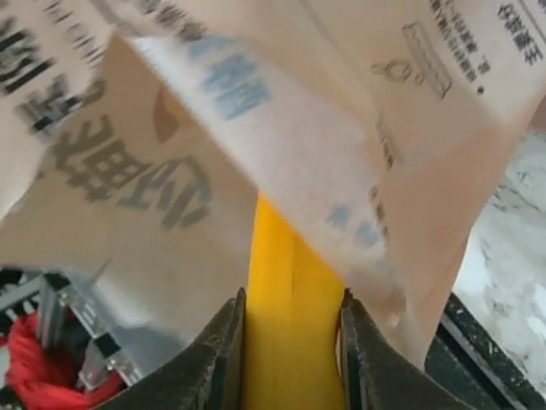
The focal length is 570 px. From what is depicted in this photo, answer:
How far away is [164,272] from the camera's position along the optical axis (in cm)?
16.5

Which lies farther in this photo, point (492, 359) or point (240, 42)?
point (492, 359)

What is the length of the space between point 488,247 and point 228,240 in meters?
0.178

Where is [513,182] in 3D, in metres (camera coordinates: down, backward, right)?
(-0.011, -0.265, 0.115)

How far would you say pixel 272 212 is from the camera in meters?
0.135

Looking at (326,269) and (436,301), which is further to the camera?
(436,301)

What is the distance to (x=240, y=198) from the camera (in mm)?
165

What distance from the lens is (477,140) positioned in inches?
5.45

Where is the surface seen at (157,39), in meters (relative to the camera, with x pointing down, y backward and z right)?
(-0.031, -0.110, -0.021)

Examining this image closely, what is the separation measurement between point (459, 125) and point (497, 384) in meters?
0.255

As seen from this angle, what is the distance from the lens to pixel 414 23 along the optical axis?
12.9cm

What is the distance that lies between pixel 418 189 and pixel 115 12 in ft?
0.249

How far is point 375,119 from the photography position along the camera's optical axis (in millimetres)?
126

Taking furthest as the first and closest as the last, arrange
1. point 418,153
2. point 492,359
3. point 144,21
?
point 492,359
point 418,153
point 144,21

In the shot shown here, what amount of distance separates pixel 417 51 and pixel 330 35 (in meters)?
0.022

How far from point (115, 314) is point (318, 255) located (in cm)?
7.3

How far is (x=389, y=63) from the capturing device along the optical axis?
0.419 ft

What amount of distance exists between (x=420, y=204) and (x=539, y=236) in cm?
16.2

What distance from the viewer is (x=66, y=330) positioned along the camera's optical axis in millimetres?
922

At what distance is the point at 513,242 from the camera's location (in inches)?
10.99

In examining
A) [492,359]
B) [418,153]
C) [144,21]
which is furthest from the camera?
[492,359]

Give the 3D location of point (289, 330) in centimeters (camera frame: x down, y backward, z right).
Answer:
(2.6, -11.9, 0.4)
